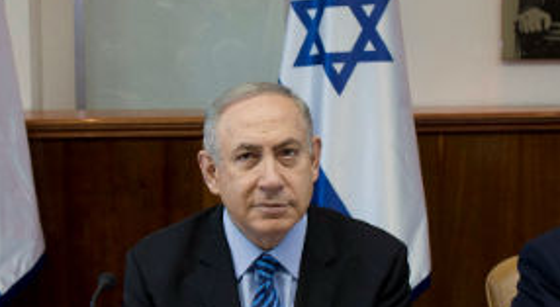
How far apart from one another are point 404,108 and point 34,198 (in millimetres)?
1211

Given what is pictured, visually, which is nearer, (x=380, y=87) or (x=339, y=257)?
(x=339, y=257)

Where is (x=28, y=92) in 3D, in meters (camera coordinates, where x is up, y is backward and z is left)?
(0.23, -3.69, 0.95)

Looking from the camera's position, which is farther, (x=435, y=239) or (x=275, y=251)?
(x=435, y=239)

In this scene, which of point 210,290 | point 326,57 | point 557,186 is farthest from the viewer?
point 557,186

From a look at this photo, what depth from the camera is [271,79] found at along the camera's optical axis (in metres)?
4.01

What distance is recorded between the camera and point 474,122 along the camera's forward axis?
348 centimetres

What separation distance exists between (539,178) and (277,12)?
123 cm

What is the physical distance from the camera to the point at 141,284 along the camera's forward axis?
1.90 meters

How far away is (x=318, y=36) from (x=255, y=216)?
4.19ft

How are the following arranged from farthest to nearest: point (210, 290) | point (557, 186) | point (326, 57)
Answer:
point (557, 186) → point (326, 57) → point (210, 290)

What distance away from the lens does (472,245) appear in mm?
3540

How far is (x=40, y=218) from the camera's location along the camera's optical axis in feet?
10.9

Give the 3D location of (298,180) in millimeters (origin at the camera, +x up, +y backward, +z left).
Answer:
(-53, -1894, -35)

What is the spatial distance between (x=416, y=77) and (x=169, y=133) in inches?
45.1

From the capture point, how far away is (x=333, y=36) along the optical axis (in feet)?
9.89

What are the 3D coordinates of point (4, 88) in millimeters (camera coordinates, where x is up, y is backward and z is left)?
(204, -3064, 868)

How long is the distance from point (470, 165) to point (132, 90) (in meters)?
1.39

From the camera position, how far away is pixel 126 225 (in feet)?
11.1

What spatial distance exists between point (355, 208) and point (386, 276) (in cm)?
112

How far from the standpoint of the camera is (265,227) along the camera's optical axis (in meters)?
1.88

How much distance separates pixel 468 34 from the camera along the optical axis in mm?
3993

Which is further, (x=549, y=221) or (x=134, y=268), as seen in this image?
(x=549, y=221)
